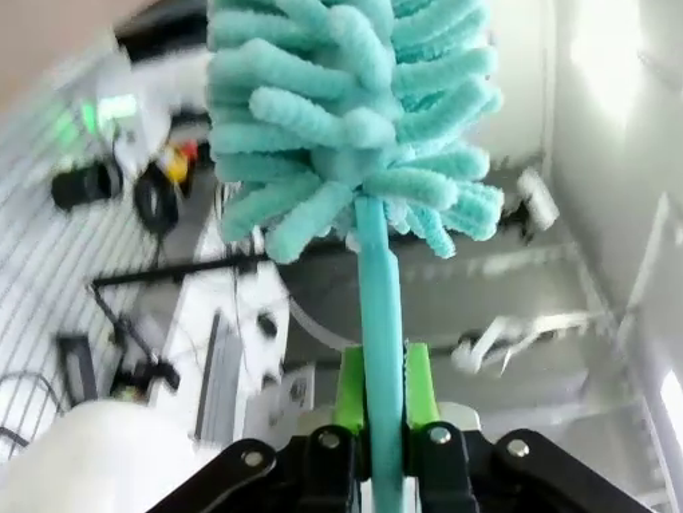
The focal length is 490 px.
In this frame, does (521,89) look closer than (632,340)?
No

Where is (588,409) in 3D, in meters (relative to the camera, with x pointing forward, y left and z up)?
(2.442, -1.411, -0.882)

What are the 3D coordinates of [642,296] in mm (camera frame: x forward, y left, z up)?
(2516, -1798, -247)

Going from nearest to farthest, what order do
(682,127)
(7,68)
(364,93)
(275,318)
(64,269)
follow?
(364,93)
(7,68)
(64,269)
(275,318)
(682,127)

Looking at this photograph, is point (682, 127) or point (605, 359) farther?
point (605, 359)

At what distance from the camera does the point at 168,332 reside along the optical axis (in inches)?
32.80

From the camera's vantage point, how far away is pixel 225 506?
0.291 ft

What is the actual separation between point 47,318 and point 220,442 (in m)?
0.418

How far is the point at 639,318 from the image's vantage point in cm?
256.9

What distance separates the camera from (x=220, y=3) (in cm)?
12.6

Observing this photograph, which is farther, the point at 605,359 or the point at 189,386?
the point at 605,359

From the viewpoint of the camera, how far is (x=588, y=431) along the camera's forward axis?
7.706 feet

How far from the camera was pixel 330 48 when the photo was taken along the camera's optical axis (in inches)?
4.69

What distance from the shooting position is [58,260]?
2.239 feet

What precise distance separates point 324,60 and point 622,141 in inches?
116.80

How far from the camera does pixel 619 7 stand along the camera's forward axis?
211.4 centimetres

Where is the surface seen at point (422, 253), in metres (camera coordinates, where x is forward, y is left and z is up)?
(3.419, -0.576, 0.019)

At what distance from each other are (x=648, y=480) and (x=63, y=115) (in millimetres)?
2925

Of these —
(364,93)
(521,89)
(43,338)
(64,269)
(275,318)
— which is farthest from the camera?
(521,89)

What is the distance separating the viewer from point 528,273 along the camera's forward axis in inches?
123.86

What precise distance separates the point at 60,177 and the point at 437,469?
77.8cm

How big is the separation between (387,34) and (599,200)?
133.67 inches

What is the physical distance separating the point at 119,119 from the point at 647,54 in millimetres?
2417
